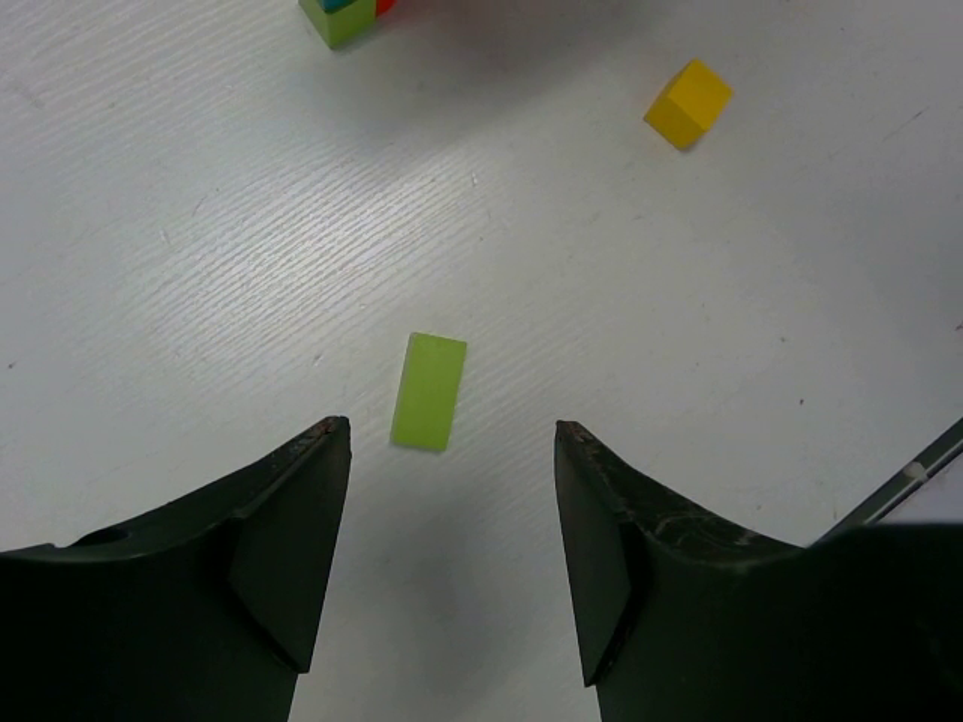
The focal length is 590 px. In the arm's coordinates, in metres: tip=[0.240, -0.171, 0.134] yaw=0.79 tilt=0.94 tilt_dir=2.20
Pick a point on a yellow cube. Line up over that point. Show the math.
Yellow cube: at (689, 104)
Where the gripper would land: (404, 413)
Offset right in the image ≈ 0.129 m
Offset up in the image ≈ 0.143 m
Image right, in the arm's axes = (cos(yaw), sin(yaw)) = (cos(0.79), sin(0.79)) = (0.704, 0.710)
Image up, in the arm's axes = (-sin(yaw), cos(yaw)) = (-0.710, 0.704)
Move = offset right × image right + offset up × image up = 0.129 × (0.704, 0.710) + 0.143 × (-0.710, 0.704) = (-0.011, 0.192) m
Target = tip + move = (0.240, -0.171) + (-0.011, 0.192) = (0.229, 0.021) m
Length of the move = √((-0.011)² + 0.192²) = 0.192 m
Lined up before the move (within 0.02 m)? 0.192 ≥ 0.02, so no
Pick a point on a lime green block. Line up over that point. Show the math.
Lime green block: at (437, 360)
Where the gripper would land: (404, 413)
Offset right in the image ≈ 0.014 m
Offset up in the image ≈ 0.024 m
Image right, in the arm's axes = (cos(yaw), sin(yaw)) = (cos(0.79), sin(0.79)) = (0.704, 0.710)
Image up, in the arm's axes = (-sin(yaw), cos(yaw)) = (-0.710, 0.704)
Move = offset right × image right + offset up × image up = 0.014 × (0.704, 0.710) + 0.024 × (-0.710, 0.704) = (-0.007, 0.027) m
Target = tip + move = (0.240, -0.171) + (-0.007, 0.027) = (0.233, -0.144) m
Length of the move = √((-0.007)² + 0.027²) = 0.028 m
Lined up before the move (within 0.02 m)? 0.028 ≥ 0.02, so no
